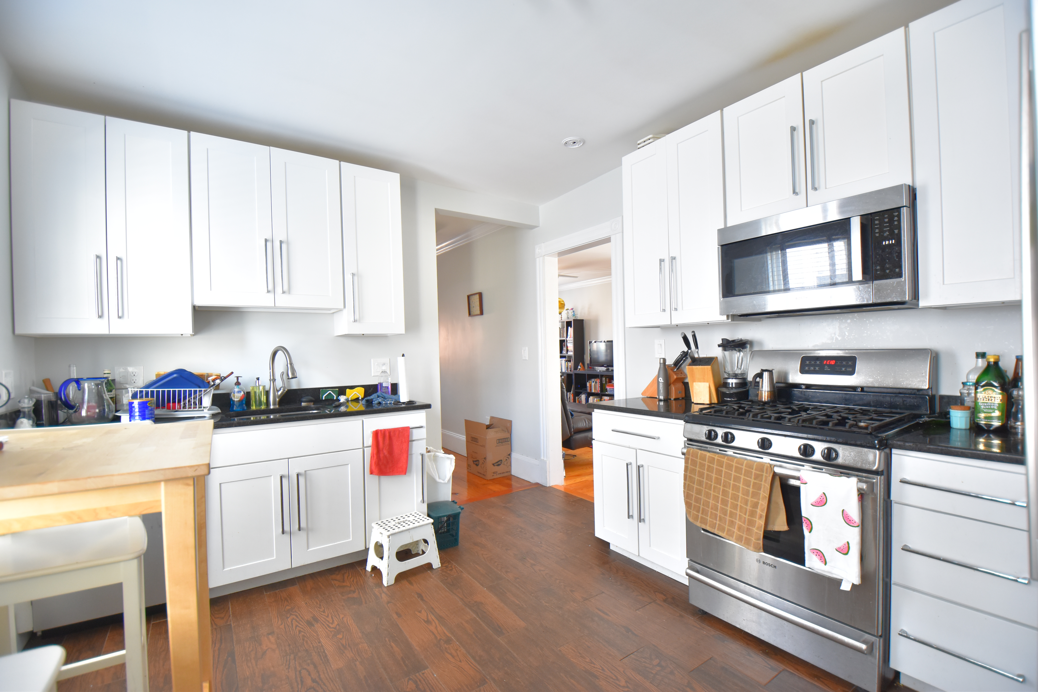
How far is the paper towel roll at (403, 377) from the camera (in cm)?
275.5
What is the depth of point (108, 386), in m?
2.226
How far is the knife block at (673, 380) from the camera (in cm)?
275.9
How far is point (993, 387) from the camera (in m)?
1.590
